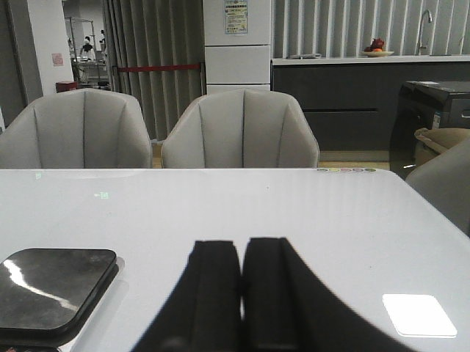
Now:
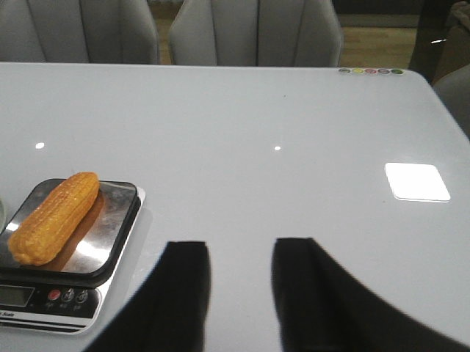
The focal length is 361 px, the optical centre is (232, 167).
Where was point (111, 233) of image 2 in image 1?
[82, 292]
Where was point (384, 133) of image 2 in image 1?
[364, 215]
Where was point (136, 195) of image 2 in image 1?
[115, 261]
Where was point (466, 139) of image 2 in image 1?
[444, 218]
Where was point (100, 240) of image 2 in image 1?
[69, 298]
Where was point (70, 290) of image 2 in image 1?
[28, 350]
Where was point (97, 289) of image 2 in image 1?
[59, 347]
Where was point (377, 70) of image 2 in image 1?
[352, 169]
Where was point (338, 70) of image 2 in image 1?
[315, 170]
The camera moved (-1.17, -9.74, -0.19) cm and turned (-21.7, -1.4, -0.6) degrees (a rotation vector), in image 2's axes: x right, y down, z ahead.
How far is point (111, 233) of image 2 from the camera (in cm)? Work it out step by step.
Same point in image 1: (82, 292)
Lens distortion: small
With the camera's turn undone = (82, 292) rotated by (21.7, 1.4, 0.6) degrees = (99, 149)
Parallax in y = 149 - 233 = -84 px
Pixels from centre = 149 - 167 = -18 px
Depth = (focal length * move down - pixels from centre * move ahead) / parallax = (361 * (-9.74) - (-18) * (-0.19)) / (-84) = (-3516.14 - 3.42) / (-84) = -3519.56 / (-84) = 41.9 cm
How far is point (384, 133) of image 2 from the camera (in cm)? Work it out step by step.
Same point in image 1: (364, 215)
Lens distortion: small
With the camera's turn undone = (364, 215) rotated by (21.7, 1.4, 0.6) degrees = (377, 77)
Parallax in y = 77 - 133 = -56 px
Pixels from centre = 77 - 167 = -90 px
Depth = (focal length * move down - pixels from centre * move ahead) / parallax = (361 * (-9.74) - (-90) * (-0.19)) / (-56) = (-3516.14 - 17.1) / (-56) = -3533.24 / (-56) = 63.1 cm
